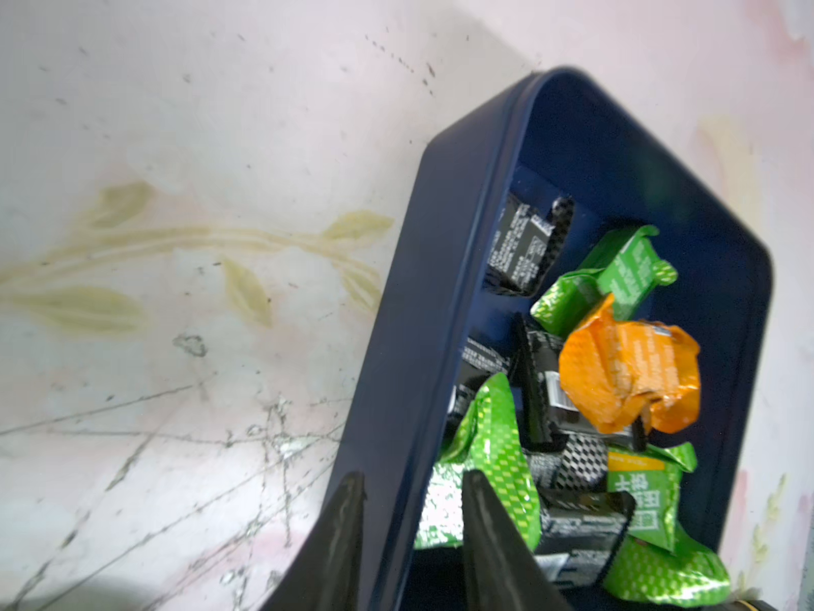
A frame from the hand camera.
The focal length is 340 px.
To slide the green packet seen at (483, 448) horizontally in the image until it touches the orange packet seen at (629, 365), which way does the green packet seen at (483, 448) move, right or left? right
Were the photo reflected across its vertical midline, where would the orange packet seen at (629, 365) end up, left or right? left
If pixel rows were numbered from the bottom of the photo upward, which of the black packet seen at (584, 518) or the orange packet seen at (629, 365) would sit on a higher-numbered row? the orange packet
